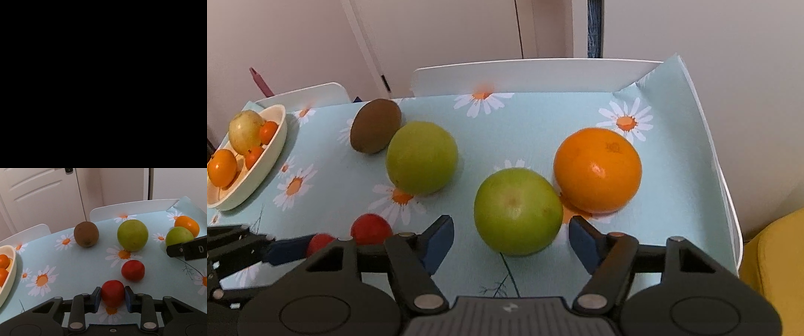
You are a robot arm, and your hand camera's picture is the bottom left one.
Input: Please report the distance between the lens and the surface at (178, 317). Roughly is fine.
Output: 6 cm
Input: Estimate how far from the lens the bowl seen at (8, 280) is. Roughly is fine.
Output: 17 cm
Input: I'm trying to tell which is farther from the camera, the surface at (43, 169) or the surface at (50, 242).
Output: the surface at (43, 169)
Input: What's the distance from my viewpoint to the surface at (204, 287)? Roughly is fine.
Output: 15 cm
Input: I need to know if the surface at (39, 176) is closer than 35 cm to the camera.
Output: no
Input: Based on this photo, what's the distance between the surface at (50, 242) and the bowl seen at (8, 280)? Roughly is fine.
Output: 14 cm
